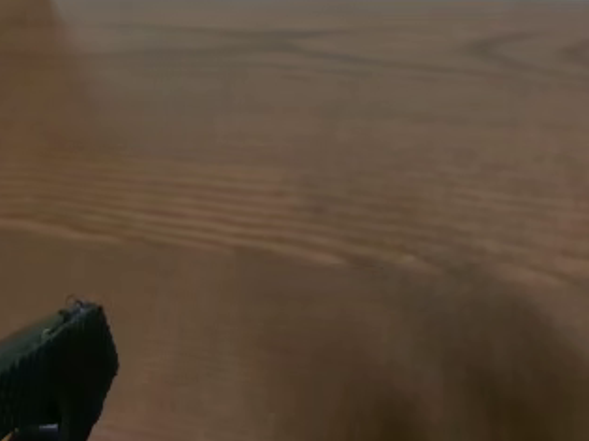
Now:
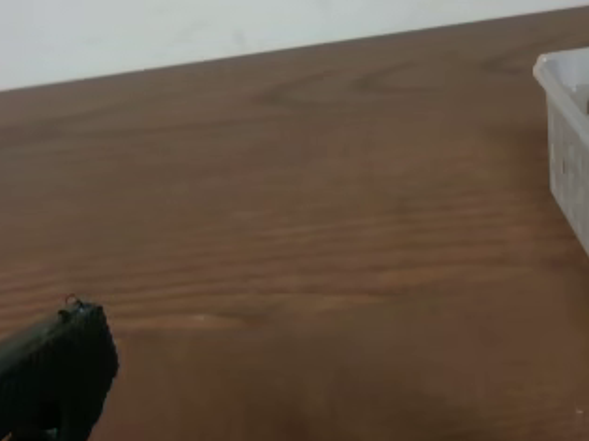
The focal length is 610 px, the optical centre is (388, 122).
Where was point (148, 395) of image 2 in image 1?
[366, 315]
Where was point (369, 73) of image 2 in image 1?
[579, 42]
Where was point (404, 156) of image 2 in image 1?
out of view
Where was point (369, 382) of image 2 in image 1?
[549, 357]
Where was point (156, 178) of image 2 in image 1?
[374, 113]
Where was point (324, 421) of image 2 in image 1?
[508, 380]
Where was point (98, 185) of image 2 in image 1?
[325, 109]
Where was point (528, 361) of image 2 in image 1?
out of view
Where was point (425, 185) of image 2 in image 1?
out of view
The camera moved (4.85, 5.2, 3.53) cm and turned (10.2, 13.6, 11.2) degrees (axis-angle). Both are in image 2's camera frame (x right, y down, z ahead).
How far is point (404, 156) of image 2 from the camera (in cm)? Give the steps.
Match in image 1: out of view, so can't triangulate
Depth by eye ≈ 43.2 cm
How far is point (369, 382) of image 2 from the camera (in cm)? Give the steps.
Match in image 1: (549, 357)
Lens distortion: small
Without the rotation = (549, 357) rotated by (-10.2, -13.6, -11.2) degrees = (463, 454)
Disparity in x = 463 - 369 = 94 px
Pixels from centre = 463 - 388 = 75 px
Depth = (focal length × move right - pixels from centre × move ahead) / disparity = (610 × 4.85 - 75 × 3.53) / 94 = (2958.5 - 264.75) / 94 = 2693.75 / 94 = 28.7 cm
